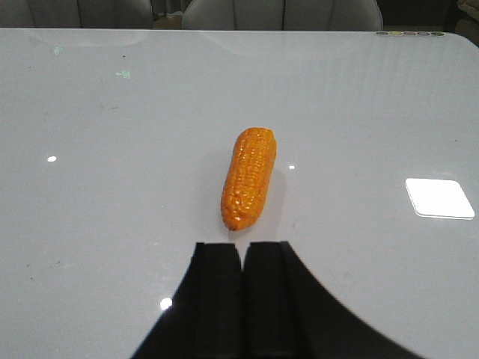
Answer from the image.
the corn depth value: 12.5 inches.
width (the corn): 1.5 inches.
